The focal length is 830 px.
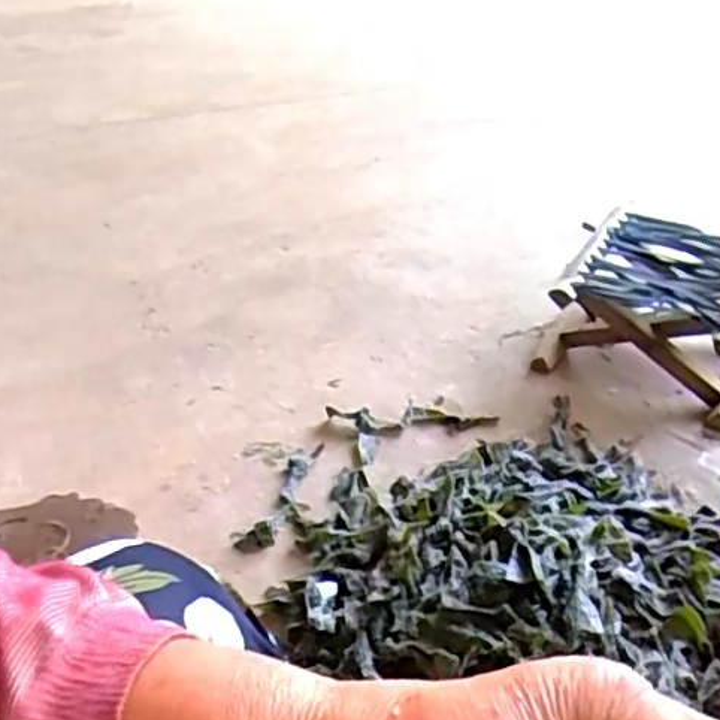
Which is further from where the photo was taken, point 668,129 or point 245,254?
point 668,129

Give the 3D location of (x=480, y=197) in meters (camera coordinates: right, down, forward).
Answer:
(0.227, -0.307, 1.564)

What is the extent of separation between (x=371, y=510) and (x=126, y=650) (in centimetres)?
68.2

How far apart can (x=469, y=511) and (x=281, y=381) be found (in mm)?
352

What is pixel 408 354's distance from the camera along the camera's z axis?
1125 millimetres

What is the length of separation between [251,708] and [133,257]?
1204mm

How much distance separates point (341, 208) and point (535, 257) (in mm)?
367

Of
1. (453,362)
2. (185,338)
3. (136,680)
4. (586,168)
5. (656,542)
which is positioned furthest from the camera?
(586,168)

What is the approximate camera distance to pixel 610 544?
2.392 feet

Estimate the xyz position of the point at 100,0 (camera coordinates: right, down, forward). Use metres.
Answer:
(-0.751, -1.042, 2.417)

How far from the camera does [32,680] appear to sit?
0.204 m

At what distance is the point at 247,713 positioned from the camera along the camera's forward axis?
0.196 m

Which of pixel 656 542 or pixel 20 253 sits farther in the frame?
pixel 20 253

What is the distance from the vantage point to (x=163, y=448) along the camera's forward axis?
99.2 cm

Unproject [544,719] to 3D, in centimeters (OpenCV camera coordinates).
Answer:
(4.0, 7.7, 17.9)

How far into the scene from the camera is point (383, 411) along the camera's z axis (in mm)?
1026

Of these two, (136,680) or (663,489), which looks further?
(663,489)

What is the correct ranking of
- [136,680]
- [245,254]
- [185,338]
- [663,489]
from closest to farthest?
[136,680]
[663,489]
[185,338]
[245,254]

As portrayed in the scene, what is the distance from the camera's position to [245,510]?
902 mm

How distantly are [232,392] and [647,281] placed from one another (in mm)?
533

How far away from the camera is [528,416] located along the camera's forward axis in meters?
1.020

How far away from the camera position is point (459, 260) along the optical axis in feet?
4.252

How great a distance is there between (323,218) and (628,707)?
4.400 ft
